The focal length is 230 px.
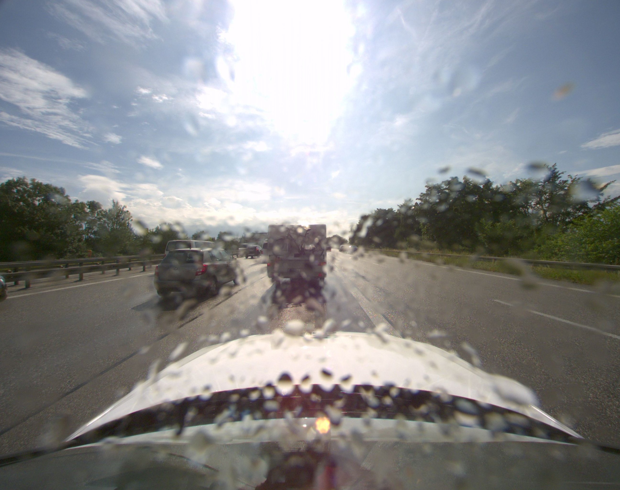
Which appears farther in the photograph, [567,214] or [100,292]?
[567,214]

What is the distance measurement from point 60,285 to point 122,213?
1697 inches

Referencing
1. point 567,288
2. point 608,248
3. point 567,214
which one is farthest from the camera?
point 567,214

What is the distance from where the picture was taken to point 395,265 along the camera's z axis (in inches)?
673

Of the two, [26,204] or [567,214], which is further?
[26,204]

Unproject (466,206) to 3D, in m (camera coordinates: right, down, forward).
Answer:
(15.54, -3.76, 23.75)

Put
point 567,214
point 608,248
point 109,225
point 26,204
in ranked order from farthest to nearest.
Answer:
point 109,225 > point 26,204 > point 567,214 > point 608,248

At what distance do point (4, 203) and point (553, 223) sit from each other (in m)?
63.9

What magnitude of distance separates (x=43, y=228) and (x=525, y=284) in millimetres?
47400

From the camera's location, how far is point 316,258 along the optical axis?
7950mm

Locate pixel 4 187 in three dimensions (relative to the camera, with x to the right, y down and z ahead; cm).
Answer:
(-3894, -692, 2914)

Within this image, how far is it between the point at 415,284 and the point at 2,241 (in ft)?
146

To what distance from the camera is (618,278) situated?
8.00m

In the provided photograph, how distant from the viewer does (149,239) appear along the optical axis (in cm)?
6607

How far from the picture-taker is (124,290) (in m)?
8.42

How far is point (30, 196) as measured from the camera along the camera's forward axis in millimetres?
31283

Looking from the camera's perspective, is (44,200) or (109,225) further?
(109,225)

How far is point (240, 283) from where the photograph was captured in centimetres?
960

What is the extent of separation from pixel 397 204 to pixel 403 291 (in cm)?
3853

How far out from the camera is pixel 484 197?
23.6 metres

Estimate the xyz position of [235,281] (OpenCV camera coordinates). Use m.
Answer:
(-3.13, 1.48, 9.25)

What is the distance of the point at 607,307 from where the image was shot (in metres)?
5.45

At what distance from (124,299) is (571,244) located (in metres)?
19.1
